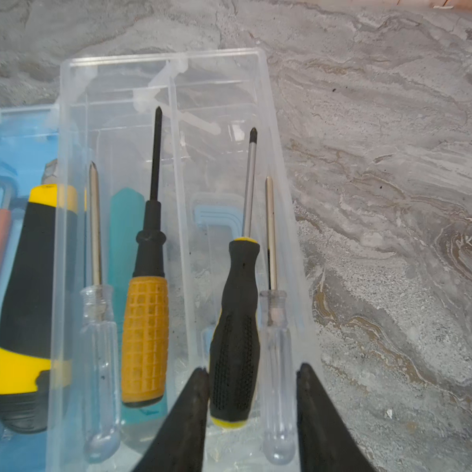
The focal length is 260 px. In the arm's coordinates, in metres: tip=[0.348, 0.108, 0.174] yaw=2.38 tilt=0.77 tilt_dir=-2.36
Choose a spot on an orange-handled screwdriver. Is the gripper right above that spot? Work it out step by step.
Orange-handled screwdriver: pixel (145, 340)
Spot straight below the gripper: (242, 368)
Offset right in the picture: about -0.046 m
Offset up in the picture: about 0.012 m
Picture right, in the arm's axes = (cos(yaw), sin(yaw)) = (cos(2.38), sin(2.38)) = (-0.724, 0.690)
Picture up, in the arm's axes = (-sin(yaw), cos(yaw)) = (-0.690, -0.724)
Move = offset right * picture right + offset up * picture up = -0.046 * (-0.724, 0.690) + 0.012 * (-0.690, -0.724) = (0.025, -0.040) m
New position = tip + move = (0.348, 0.108) + (0.025, -0.040) = (0.373, 0.068) m
Length of the move = sqrt(0.025^2 + (-0.040)^2) = 0.047 m
Lined up (within 0.02 m)? 0.047 >= 0.02, so no
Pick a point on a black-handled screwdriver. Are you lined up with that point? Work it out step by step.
Black-handled screwdriver: pixel (235, 327)
Spot straight below the gripper: (242, 368)
Offset right in the picture: about -0.004 m
Offset up in the picture: about 0.017 m
Picture right, in the arm's axes = (cos(yaw), sin(yaw)) = (cos(2.38), sin(2.38)) = (-0.724, 0.690)
Picture up, in the arm's axes = (-sin(yaw), cos(yaw)) = (-0.690, -0.724)
Move = offset right * picture right + offset up * picture up = -0.004 * (-0.724, 0.690) + 0.017 * (-0.690, -0.724) = (-0.009, -0.015) m
New position = tip + move = (0.348, 0.108) + (-0.009, -0.015) = (0.339, 0.093) m
Length of the move = sqrt((-0.009)^2 + (-0.015)^2) = 0.017 m
Lined up (within 0.02 m)? 0.017 < 0.02, so yes
